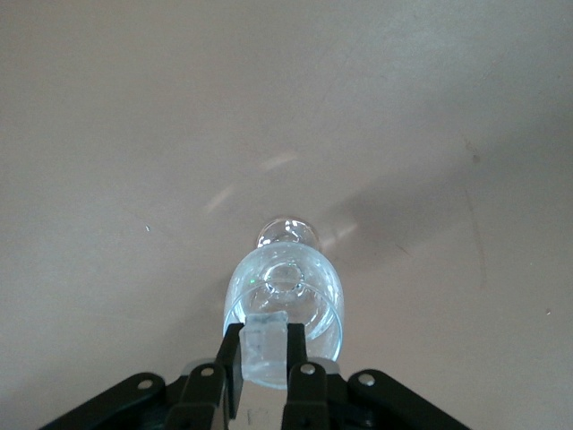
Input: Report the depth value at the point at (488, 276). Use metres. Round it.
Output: About 0.38 metres
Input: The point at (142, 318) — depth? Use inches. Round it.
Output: About 15 inches
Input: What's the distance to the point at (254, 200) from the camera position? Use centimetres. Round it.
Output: About 37 centimetres
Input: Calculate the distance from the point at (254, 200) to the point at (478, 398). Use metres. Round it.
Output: About 0.34 metres
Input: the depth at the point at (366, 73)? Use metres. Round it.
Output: About 0.35 metres
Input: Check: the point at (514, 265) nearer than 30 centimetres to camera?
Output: No
